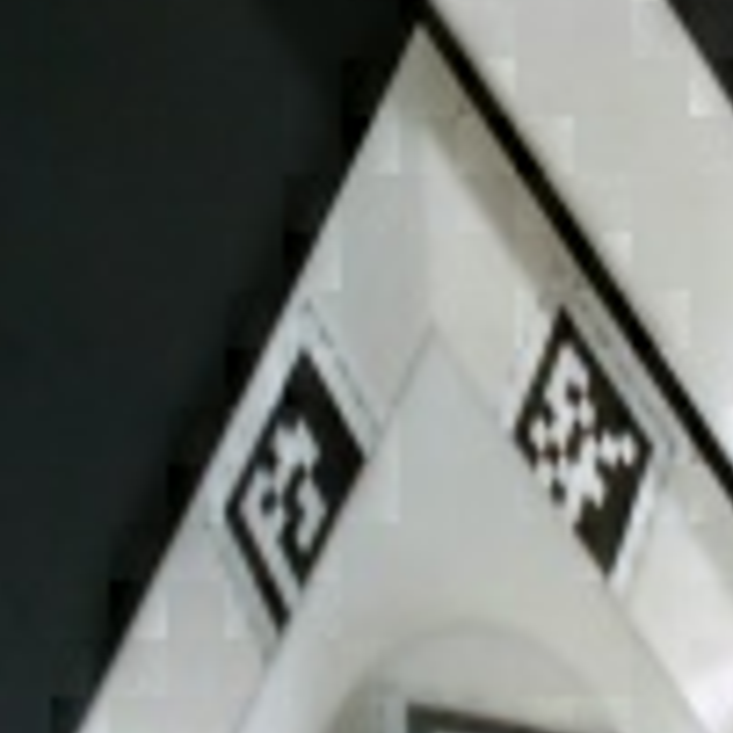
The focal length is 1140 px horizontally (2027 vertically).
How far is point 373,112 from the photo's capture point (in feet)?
0.62

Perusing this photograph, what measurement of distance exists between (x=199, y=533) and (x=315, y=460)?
0.84 inches

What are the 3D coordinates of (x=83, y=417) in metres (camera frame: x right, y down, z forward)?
(-0.045, 0.005, 0.194)

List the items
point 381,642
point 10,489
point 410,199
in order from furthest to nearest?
point 10,489
point 410,199
point 381,642

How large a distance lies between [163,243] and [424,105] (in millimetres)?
45

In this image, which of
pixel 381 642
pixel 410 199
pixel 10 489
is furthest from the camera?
pixel 10 489

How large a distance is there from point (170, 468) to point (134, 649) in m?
0.02

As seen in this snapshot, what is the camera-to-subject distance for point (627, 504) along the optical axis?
0.18 m

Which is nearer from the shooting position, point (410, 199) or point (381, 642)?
point (381, 642)

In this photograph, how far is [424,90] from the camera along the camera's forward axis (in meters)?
0.18

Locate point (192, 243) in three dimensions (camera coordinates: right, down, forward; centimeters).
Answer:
(-2.8, -1.1, 19.2)

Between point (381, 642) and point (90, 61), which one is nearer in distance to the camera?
point (381, 642)

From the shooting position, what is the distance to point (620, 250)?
0.515 ft

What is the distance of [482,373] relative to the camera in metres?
0.17

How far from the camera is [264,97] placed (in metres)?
0.19

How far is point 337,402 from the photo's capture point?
6.91 inches

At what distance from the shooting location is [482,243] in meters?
0.17

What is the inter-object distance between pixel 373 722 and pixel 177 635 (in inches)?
2.50

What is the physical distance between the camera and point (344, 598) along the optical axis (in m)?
0.13

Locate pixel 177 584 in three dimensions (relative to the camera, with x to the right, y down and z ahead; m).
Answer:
(-0.029, 0.019, 0.186)

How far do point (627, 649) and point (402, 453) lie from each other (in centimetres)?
2.9

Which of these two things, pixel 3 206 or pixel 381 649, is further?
pixel 3 206

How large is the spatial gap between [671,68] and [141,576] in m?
0.10
